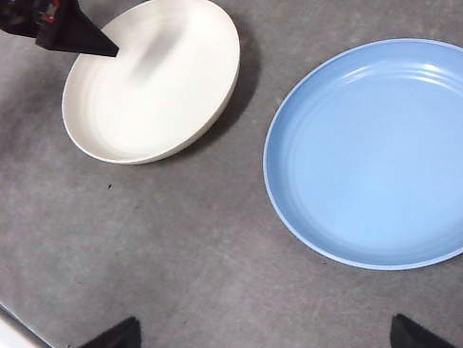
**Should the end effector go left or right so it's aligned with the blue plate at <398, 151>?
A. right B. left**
A

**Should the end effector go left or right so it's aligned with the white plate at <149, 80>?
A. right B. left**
B

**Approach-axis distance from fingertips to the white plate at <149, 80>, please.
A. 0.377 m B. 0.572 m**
A

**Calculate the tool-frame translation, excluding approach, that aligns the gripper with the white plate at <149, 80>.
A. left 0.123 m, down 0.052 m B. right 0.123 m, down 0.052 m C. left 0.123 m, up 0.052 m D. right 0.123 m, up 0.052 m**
C

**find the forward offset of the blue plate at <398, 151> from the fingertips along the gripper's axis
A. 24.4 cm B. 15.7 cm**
A

